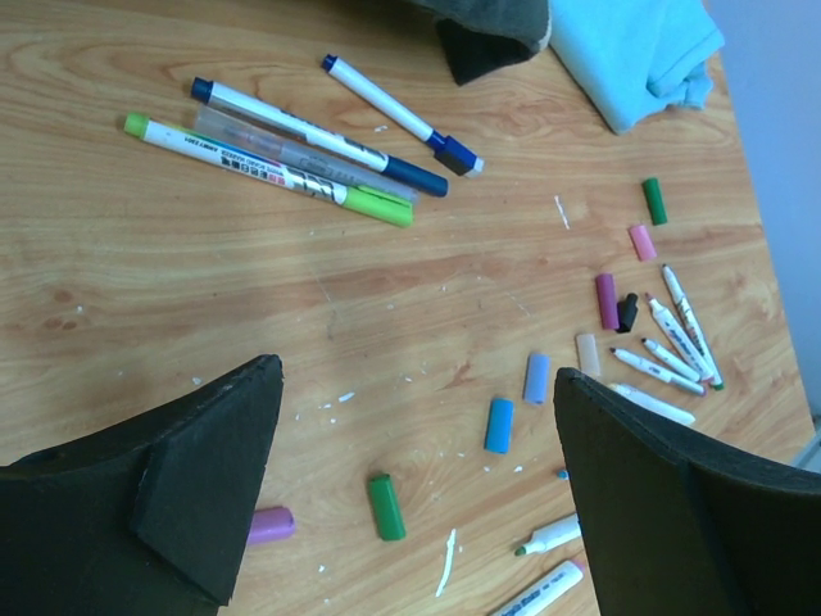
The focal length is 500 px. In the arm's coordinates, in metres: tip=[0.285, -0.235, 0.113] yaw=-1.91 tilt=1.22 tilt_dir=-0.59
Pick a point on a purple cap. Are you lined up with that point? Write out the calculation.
Purple cap: pixel (272, 525)
Spot straight below the gripper: (291, 398)
Offset right in the image ≈ -0.005 m
Offset up in the image ≈ -0.054 m
Image right, in the arm's axes = (cos(yaw), sin(yaw)) = (cos(-1.91), sin(-1.91)) = (-0.333, -0.943)
Image up, in the arm's axes = (-sin(yaw), cos(yaw)) = (0.943, -0.333)
Move = offset right × image right + offset up × image up = -0.005 × (-0.333, -0.943) + (-0.054) × (0.943, -0.333) = (-0.049, 0.023) m
Target = tip + move = (0.285, -0.235) + (-0.049, 0.023) = (0.236, -0.212) m
Distance to move = √((-0.049)² + 0.023²) = 0.054 m
Lined up (within 0.02 m)? 0.054 ≥ 0.02, so no
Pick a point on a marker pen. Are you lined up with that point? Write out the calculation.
Marker pen: pixel (568, 574)
Spot straight below the gripper: (291, 398)
Offset right in the image ≈ 0.185 m
Offset up in the image ≈ -0.094 m
Image right, in the arm's axes = (cos(yaw), sin(yaw)) = (cos(-1.91), sin(-1.91)) = (-0.333, -0.943)
Image up, in the arm's axes = (-sin(yaw), cos(yaw)) = (0.943, -0.333)
Move = offset right × image right + offset up × image up = 0.185 × (-0.333, -0.943) + (-0.094) × (0.943, -0.333) = (-0.150, -0.143) m
Target = tip + move = (0.285, -0.235) + (-0.150, -0.143) = (0.135, -0.378) m
Distance to move = √((-0.150)² + (-0.143)²) = 0.207 m
Lined up (within 0.02 m)? 0.207 ≥ 0.02, so no
